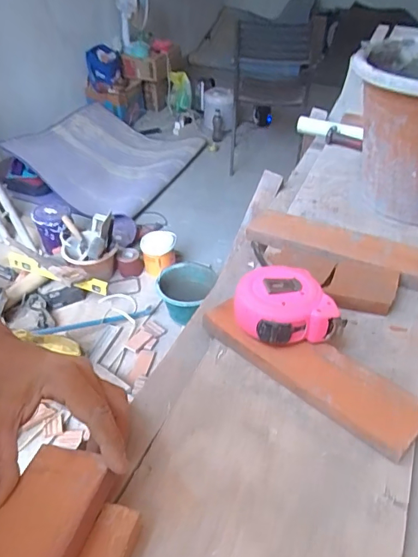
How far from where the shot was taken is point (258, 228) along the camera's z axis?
574 mm

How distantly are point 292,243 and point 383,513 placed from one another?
0.346 metres

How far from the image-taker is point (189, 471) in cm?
31.7

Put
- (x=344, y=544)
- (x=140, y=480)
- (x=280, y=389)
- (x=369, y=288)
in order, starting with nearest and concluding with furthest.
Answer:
(x=344, y=544) → (x=140, y=480) → (x=280, y=389) → (x=369, y=288)

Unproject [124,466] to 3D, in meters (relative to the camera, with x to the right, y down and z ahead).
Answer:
(-0.058, 0.128, 0.276)

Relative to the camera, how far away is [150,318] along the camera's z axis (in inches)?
75.02

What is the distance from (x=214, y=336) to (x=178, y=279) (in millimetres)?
1489

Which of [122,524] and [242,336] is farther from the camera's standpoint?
[242,336]

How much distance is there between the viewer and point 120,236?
91.22 inches

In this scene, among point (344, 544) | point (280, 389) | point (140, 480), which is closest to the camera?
point (344, 544)

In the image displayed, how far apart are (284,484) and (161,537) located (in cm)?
9.9

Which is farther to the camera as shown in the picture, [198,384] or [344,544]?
[198,384]

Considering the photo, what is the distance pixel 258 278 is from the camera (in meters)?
0.415

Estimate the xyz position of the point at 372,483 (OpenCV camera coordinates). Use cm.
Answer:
(12.6, 15.7, 30.3)

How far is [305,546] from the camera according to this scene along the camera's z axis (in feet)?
0.876

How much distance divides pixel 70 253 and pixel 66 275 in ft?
0.662

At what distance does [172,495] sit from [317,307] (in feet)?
0.674

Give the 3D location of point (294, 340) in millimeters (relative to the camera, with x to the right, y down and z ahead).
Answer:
(80, 60, 401)

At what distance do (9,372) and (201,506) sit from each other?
16.5 centimetres

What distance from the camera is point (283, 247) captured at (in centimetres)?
56.4

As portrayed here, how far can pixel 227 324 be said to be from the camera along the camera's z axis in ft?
1.390

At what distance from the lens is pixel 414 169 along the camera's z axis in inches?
22.44

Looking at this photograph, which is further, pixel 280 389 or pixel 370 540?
pixel 280 389
